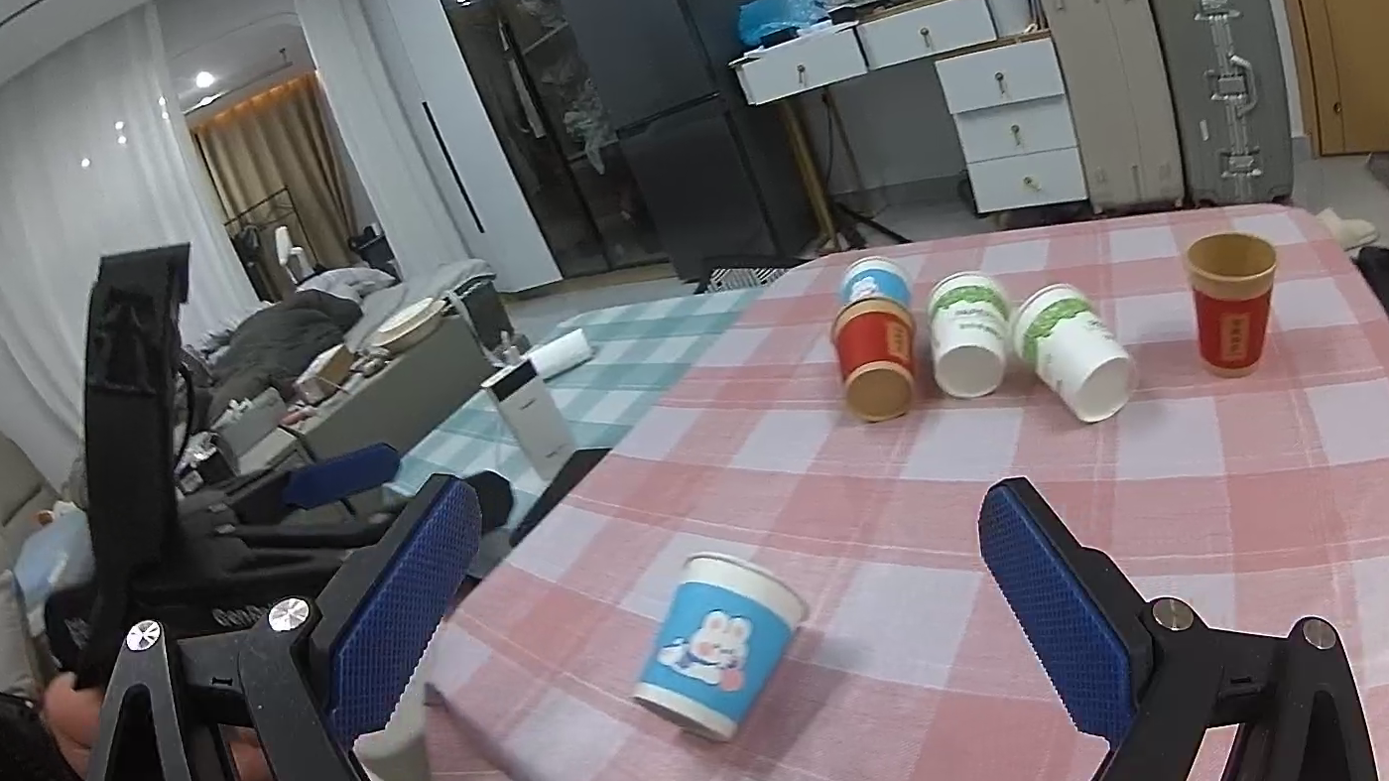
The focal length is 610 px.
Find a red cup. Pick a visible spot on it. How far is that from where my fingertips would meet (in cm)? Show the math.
Where the fingertips would meet: at (732, 484), depth ≈ 12.9 cm
Red cup: at (875, 334), depth ≈ 47.4 cm
Forward = object depth - fingertip depth = 47.4 - 12.9 = 34.5 cm
Right of the fingertips ≈ 11.6 cm
Down from the fingertips ≈ -2.2 cm
Total distance = √(forward² + right² + down²) = √(34.5² + 11.6² + (-2.2)²) = 36.5 cm
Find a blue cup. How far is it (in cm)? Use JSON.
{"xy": [731, 621], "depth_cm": 27.3}
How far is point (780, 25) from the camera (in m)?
1.853
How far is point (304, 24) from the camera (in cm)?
249.3
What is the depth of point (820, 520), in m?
0.397
